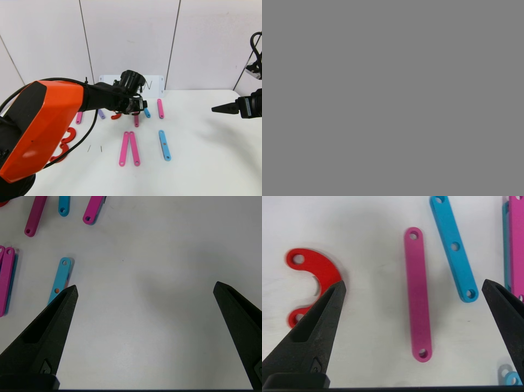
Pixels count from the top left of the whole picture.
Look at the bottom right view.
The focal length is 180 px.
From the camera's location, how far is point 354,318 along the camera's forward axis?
0.162 meters

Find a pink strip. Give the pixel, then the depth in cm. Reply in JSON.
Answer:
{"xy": [417, 294], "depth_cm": 16.5}

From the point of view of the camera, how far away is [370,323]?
0.539 ft

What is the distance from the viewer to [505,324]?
0.304 ft

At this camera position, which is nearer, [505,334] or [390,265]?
[505,334]

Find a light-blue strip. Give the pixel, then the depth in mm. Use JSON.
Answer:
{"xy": [454, 247], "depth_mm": 177}

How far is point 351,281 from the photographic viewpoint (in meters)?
0.163

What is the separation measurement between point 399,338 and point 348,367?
0.173 ft

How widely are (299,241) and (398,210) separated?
9.7cm

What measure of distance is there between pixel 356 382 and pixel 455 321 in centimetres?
11.2

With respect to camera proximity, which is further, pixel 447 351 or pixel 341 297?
pixel 447 351

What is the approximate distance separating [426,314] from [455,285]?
1.81 inches

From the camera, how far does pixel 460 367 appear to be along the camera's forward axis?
6.99 inches

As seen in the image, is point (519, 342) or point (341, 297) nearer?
point (519, 342)

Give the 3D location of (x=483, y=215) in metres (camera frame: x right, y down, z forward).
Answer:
(0.102, -0.088, 0.190)

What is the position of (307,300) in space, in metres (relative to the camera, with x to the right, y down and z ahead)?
(-0.074, 0.006, 0.156)

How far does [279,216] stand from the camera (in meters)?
0.155

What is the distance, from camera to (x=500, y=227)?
193 mm

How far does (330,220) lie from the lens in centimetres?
16.2
